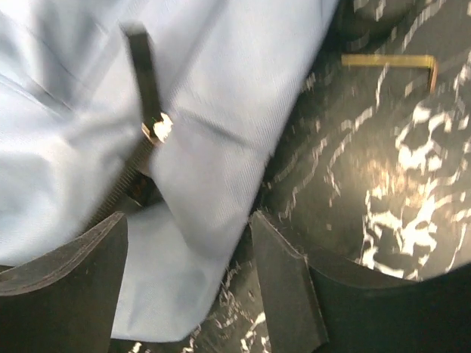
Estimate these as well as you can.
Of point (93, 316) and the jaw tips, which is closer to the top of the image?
The jaw tips.
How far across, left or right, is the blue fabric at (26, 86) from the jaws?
Left 91 mm.
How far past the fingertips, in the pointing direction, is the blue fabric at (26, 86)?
~84 mm.
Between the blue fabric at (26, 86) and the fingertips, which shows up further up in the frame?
The blue fabric at (26, 86).
